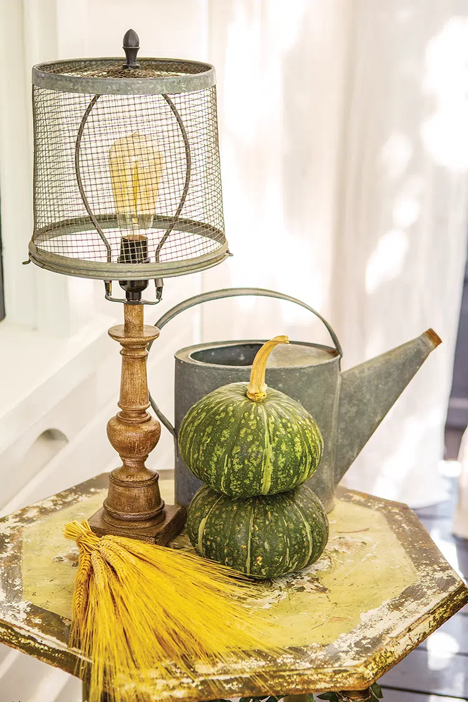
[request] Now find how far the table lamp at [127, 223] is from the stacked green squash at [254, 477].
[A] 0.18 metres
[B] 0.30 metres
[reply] B
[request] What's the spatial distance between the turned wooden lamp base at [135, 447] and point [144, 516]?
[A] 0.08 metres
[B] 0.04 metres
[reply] A
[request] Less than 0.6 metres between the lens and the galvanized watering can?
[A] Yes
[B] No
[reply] B
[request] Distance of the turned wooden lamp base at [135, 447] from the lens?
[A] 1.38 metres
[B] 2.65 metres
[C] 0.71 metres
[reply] A
